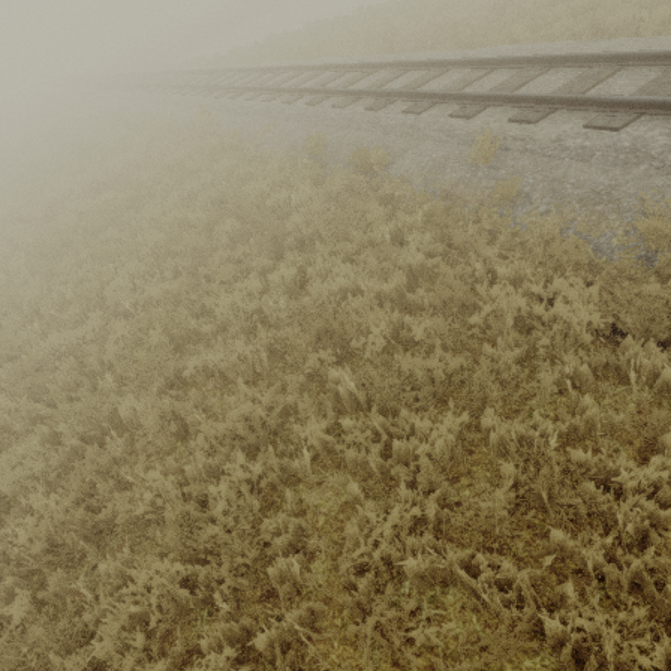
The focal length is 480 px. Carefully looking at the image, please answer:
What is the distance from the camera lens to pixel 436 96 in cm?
936

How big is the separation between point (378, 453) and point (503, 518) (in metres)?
1.17

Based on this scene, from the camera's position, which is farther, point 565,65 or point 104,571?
point 565,65

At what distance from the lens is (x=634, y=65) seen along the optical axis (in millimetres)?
7988

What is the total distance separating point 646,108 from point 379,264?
157 inches

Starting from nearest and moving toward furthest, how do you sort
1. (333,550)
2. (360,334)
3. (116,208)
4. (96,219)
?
1. (333,550)
2. (360,334)
3. (96,219)
4. (116,208)

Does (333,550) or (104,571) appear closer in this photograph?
(333,550)

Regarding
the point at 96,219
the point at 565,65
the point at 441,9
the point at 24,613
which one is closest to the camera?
the point at 24,613

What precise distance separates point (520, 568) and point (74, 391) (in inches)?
236

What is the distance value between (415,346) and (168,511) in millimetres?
3239

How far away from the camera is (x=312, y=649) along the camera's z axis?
3365mm

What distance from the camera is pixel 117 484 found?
509 cm

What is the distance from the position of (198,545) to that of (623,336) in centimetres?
450

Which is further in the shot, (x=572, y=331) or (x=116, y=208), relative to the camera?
(x=116, y=208)

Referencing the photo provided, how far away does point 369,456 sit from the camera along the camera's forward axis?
4.42 meters

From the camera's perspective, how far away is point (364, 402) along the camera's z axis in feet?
16.3

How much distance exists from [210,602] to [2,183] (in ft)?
69.6

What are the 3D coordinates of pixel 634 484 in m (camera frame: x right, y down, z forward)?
(2.08, 1.06, 3.68)

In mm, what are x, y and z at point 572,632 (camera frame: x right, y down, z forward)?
(1421, 1815, 3128)

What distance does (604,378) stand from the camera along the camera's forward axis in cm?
477

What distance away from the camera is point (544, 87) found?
8.54 m

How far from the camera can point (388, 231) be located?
7088 mm

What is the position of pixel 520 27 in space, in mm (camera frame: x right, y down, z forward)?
(4304, -7332, 11999)
